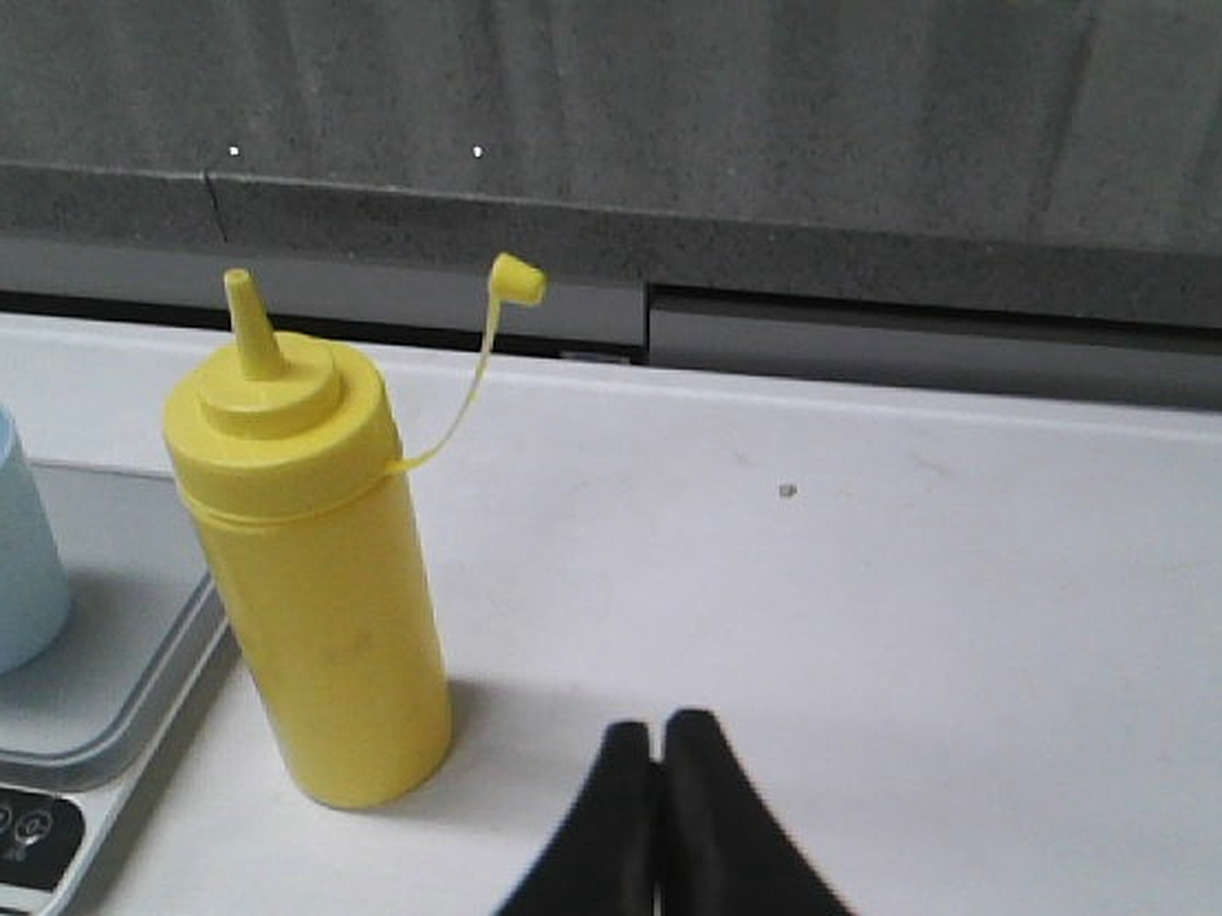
Q: Compared with the bottle seen at column 278, row 430, which side edge of the frame is the cup closer to, right or left?
A: left
Q: From the camera's view, can you rule out the cup being to the left of the bottle seen at column 278, row 430?
A: no
Q: Would tapping the scale seen at column 62, row 732 from the right move it closer to the middle of the image?
A: no
